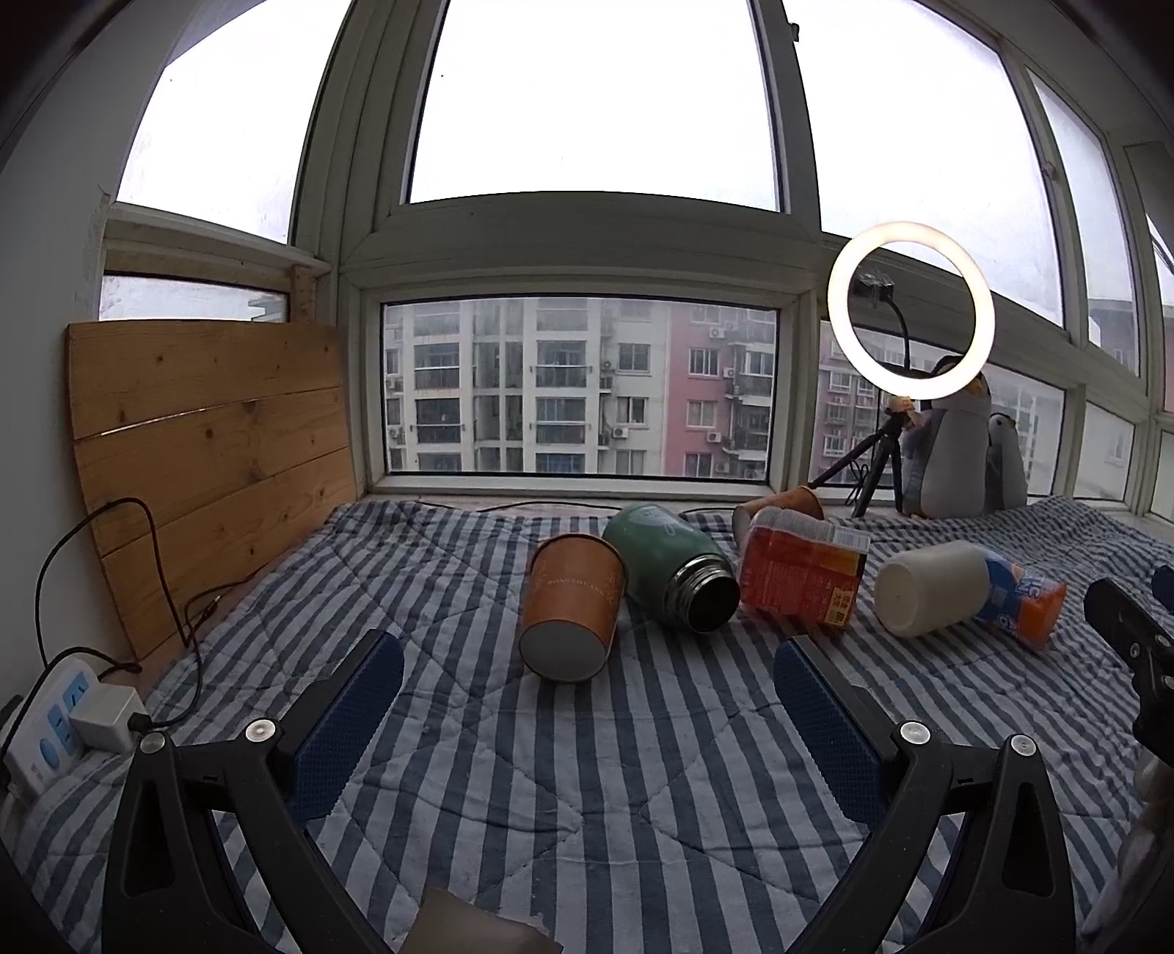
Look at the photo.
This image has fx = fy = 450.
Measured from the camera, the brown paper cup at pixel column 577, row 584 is 27.4 cm away.
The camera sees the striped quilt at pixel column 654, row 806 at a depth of 17.4 cm.
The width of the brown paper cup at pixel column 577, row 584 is 5.9 cm.
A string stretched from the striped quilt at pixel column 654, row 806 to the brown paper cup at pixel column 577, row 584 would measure 14.1 cm.
